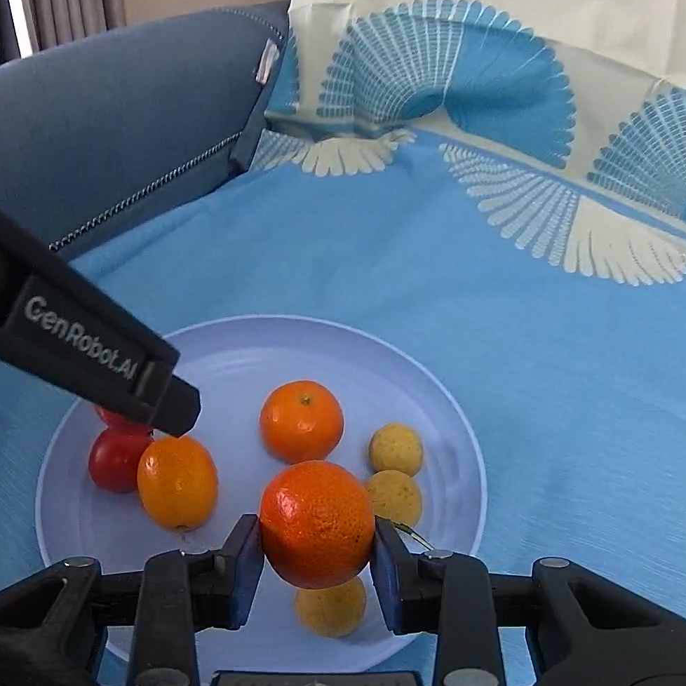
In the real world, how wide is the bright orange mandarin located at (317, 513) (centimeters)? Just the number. 2.8
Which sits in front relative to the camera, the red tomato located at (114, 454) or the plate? red tomato
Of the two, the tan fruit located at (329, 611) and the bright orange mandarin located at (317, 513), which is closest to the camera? bright orange mandarin
